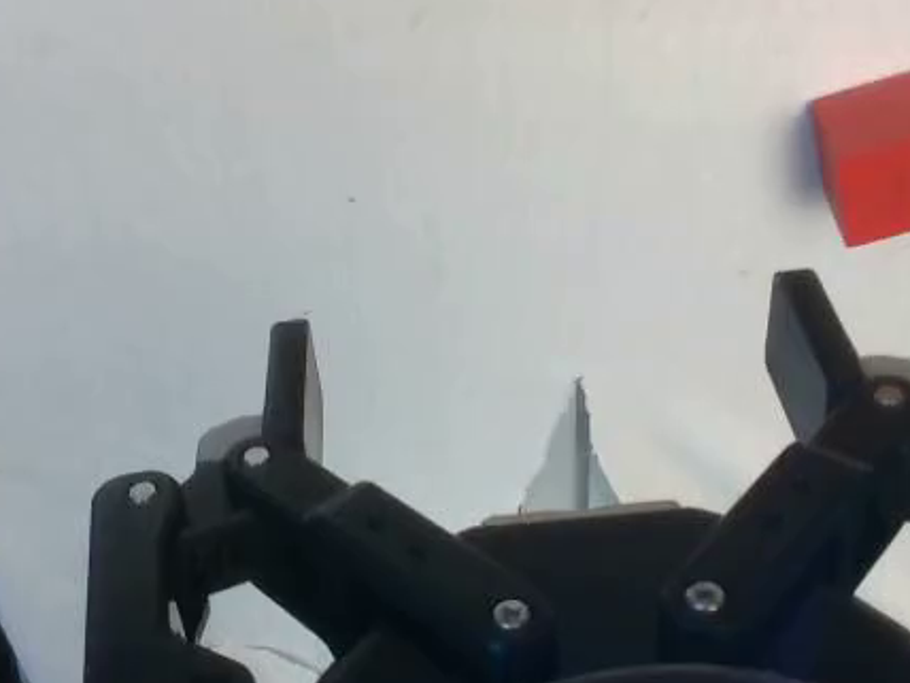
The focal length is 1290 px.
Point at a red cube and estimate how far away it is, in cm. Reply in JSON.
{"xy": [887, 158], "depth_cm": 53.8}
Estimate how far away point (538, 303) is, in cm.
65.7
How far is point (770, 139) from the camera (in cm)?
58.8
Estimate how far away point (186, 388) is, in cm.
70.3
